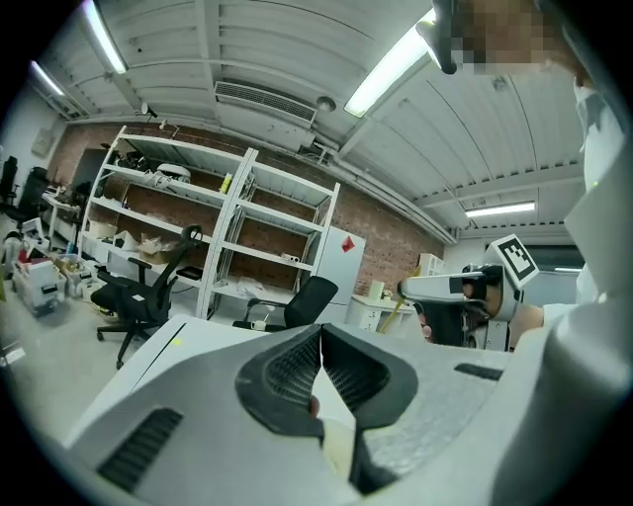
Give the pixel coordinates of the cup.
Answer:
(336, 446)

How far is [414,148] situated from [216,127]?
2867 mm

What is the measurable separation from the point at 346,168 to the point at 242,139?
66.18 inches

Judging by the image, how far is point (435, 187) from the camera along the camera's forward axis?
2188 millimetres

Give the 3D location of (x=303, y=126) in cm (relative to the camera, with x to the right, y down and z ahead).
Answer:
(-17.8, -158.2, 156.1)

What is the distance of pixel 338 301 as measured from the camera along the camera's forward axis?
1.723m

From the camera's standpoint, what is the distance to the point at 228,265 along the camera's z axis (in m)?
1.767

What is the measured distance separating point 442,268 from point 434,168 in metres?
2.494

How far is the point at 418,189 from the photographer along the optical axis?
244.6 centimetres

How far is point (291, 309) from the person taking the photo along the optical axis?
1.162 meters

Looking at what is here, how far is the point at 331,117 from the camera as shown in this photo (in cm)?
155.6

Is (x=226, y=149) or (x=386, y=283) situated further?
(x=386, y=283)

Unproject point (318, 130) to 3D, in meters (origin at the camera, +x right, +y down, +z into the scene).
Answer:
(0.025, -1.765, 1.849)

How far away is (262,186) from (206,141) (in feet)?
4.115

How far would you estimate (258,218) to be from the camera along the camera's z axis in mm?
1918

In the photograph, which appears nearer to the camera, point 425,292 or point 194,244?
point 425,292

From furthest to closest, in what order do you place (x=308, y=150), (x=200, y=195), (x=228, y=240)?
(x=308, y=150)
(x=228, y=240)
(x=200, y=195)

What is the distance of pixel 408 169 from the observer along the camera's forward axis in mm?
2064
